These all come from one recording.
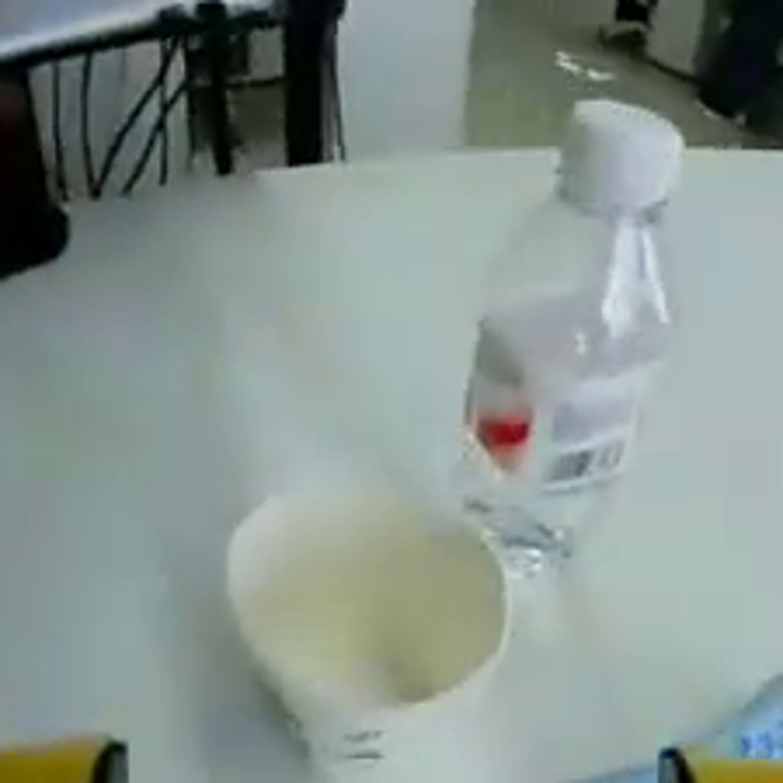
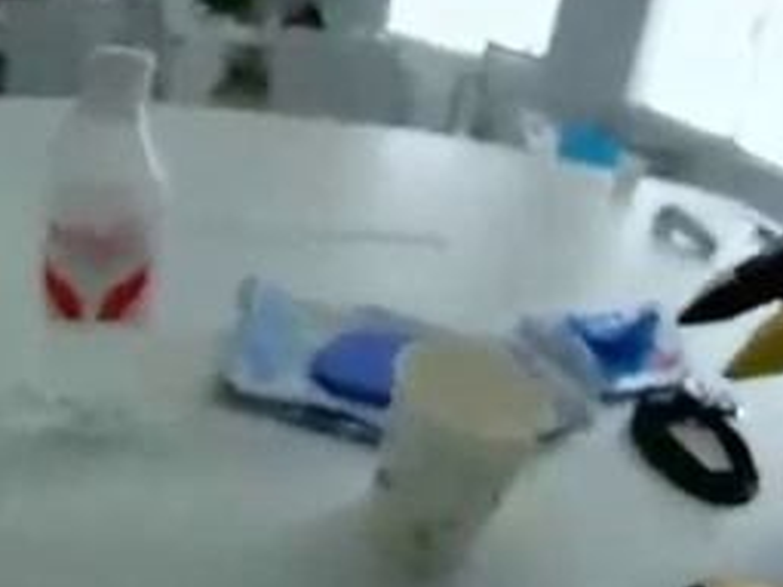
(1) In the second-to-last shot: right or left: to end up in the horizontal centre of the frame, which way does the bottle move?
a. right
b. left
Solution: b.
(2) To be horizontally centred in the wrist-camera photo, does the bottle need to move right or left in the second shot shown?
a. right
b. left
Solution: a.
